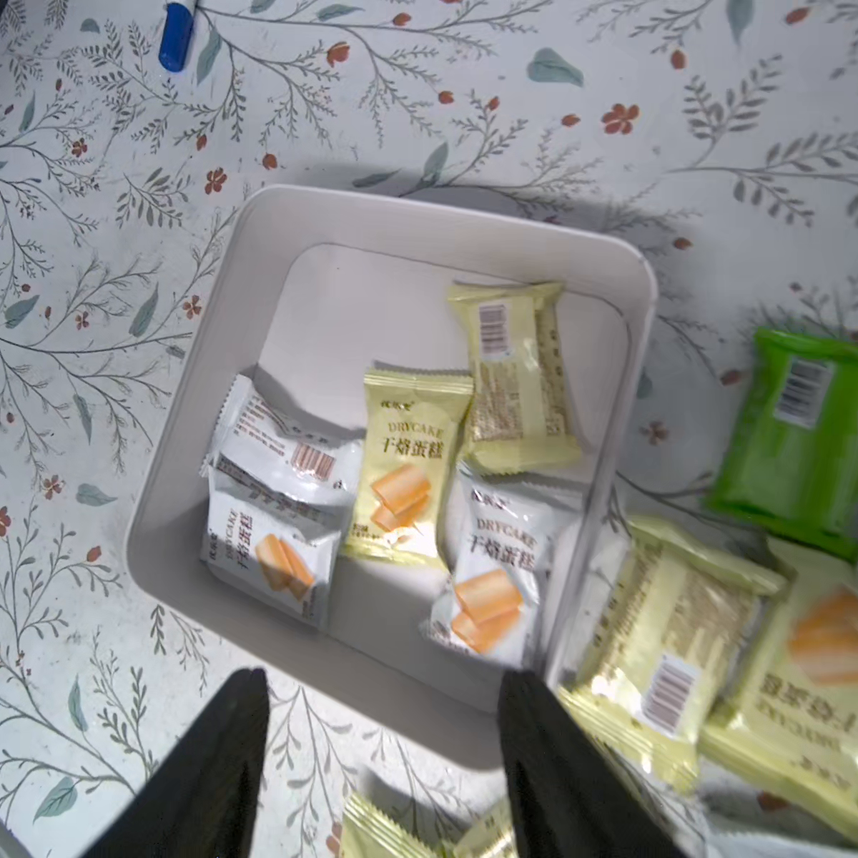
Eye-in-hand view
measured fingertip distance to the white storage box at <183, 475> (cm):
18.3
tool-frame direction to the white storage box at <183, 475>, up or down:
down
